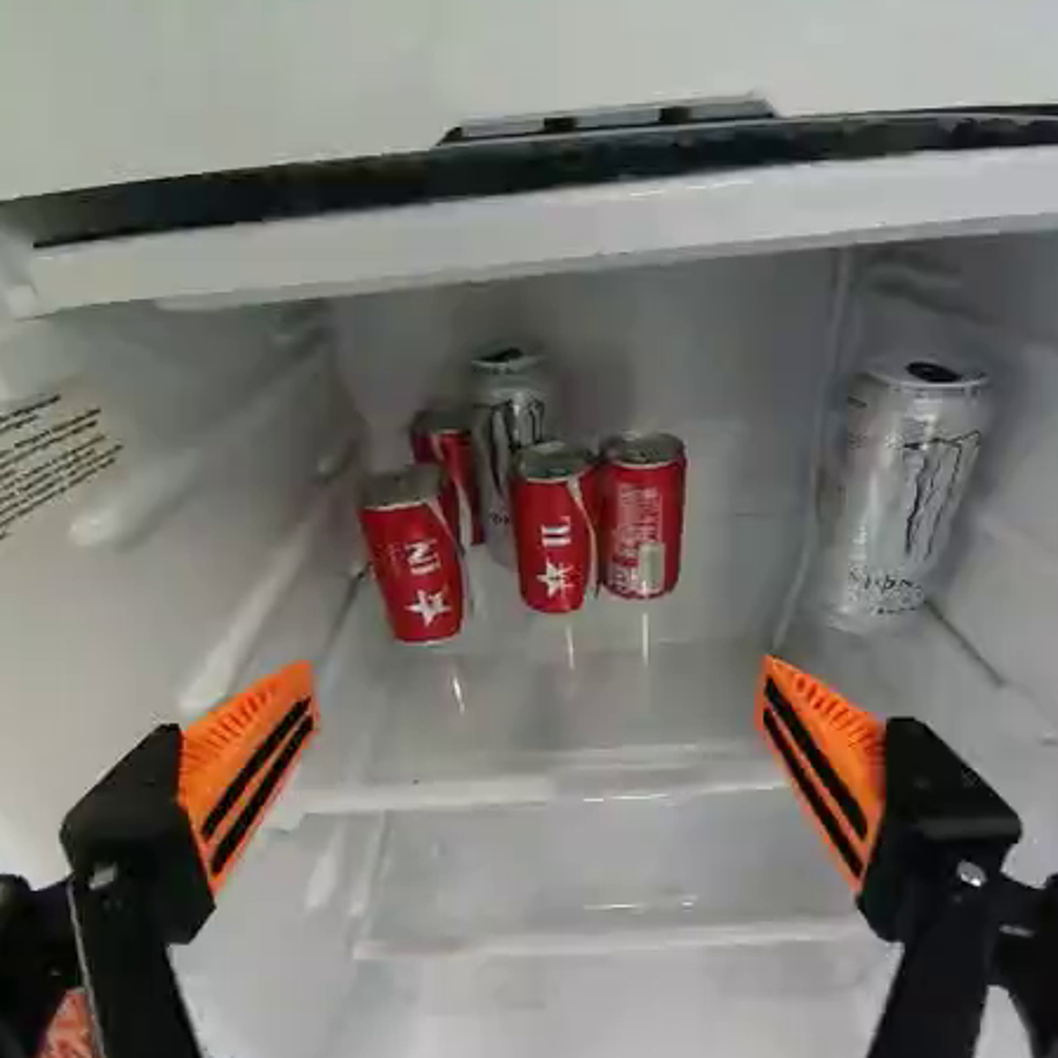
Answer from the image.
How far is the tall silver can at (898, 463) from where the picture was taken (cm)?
28.4
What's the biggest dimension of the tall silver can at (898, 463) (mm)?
156
